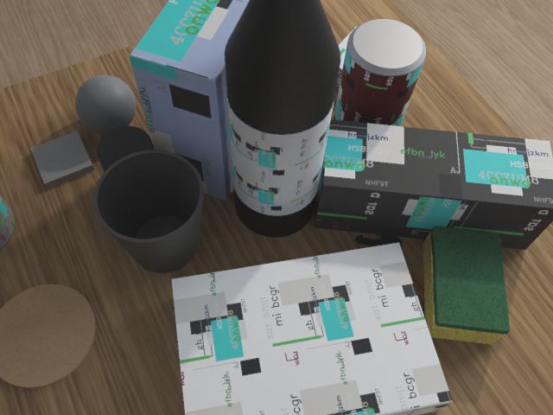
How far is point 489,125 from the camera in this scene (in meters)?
0.571

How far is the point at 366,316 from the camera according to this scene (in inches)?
16.73

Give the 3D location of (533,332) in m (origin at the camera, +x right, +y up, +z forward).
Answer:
(0.216, -0.105, 0.459)

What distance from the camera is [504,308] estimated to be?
0.432m

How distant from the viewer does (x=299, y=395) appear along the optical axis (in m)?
0.394

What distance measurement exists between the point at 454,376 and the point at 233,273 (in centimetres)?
19.5

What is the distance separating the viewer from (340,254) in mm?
452

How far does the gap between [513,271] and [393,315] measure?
0.450 feet

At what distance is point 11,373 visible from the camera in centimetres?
42.5

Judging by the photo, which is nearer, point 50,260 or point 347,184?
point 347,184

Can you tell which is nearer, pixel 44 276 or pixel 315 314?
pixel 315 314

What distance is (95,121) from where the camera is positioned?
1.683 feet

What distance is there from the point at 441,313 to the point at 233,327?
6.42 inches

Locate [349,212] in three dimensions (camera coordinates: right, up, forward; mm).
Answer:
(63, -4, 472)

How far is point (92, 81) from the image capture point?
1.679ft

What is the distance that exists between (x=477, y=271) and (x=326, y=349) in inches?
5.65

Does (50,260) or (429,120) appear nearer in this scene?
(50,260)

